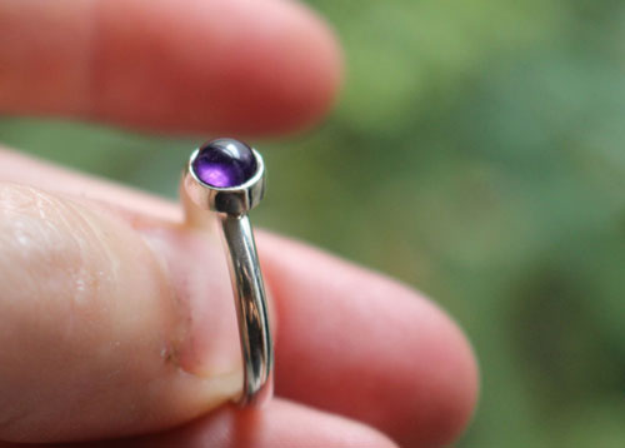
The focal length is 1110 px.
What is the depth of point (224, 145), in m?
0.093
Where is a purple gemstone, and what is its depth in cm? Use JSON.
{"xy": [225, 163], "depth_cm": 9.3}
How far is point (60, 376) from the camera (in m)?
0.090
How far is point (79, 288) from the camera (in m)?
0.089
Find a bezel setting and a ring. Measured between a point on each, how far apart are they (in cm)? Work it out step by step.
Bezel setting: at (225, 193), depth ~ 9.1 cm
Ring: at (230, 202), depth ~ 9.2 cm
Gap across the image ~ 0.1 cm
Depth gap = 9.2 - 9.1 = 0.1 cm
Straight-line distance = sqrt(gap across the image**2 + depth gap**2) = sqrt(0.1**2 + 0.1**2) = 0.1 cm
